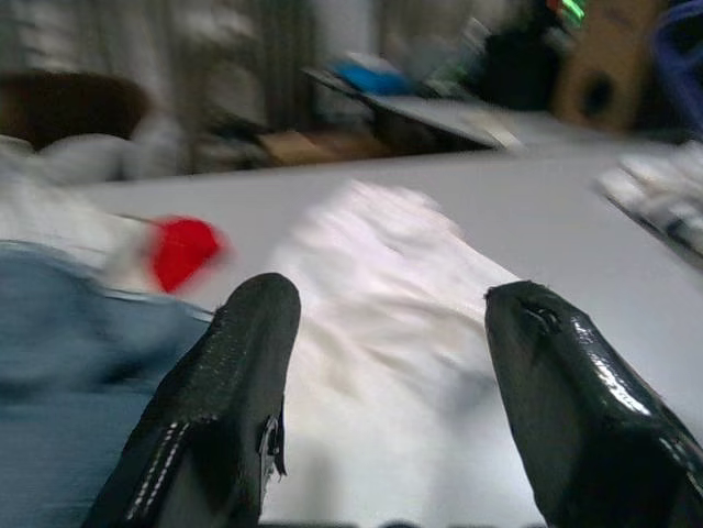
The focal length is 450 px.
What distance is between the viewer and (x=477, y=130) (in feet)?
3.40

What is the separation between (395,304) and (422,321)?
0.087 ft

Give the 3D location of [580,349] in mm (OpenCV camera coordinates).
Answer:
(35, 13, 67)

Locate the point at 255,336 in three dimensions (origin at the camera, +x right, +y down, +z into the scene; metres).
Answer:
(-0.015, 0.011, 0.071)

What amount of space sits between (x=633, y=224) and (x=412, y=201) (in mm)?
290

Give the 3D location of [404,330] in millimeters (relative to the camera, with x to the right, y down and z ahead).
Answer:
(34, 41, 290)

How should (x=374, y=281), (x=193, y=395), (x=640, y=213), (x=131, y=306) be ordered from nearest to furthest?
(x=193, y=395)
(x=131, y=306)
(x=374, y=281)
(x=640, y=213)

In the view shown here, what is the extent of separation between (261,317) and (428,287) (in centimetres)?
29.4

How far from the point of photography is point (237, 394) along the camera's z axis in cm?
6.1

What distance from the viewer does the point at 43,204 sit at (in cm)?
33.5

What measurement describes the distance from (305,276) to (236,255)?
0.431ft

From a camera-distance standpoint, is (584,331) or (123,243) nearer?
(584,331)

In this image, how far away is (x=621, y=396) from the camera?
60 mm

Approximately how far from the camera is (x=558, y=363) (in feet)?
0.23

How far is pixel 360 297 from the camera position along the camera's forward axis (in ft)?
1.05

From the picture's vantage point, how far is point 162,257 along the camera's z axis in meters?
0.40

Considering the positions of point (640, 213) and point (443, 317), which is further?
point (640, 213)

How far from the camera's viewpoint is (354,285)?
0.34m

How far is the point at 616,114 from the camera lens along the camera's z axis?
101.0 cm

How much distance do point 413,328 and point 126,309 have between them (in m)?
0.17

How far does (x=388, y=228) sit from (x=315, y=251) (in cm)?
10.5

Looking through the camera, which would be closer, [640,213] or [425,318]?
[425,318]

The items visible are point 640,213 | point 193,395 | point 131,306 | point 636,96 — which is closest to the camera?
point 193,395
